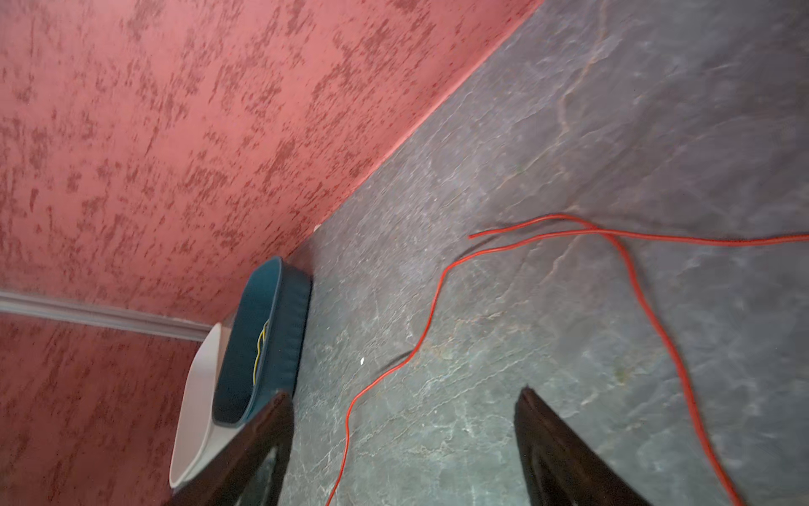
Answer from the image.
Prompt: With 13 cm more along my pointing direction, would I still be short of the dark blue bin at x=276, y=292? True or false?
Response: True.

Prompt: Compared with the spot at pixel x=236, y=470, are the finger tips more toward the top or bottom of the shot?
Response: The finger tips are nearer the top of the shot than the spot at pixel x=236, y=470.

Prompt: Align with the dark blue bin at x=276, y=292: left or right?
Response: Going by the photo, left.

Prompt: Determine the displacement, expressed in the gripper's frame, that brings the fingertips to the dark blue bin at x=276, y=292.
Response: It's 18.5 cm to the left, 17.0 cm down and 30.1 cm forward.

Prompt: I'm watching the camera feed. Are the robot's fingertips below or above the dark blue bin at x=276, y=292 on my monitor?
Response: In the picture, the robot's fingertips are below the dark blue bin at x=276, y=292.

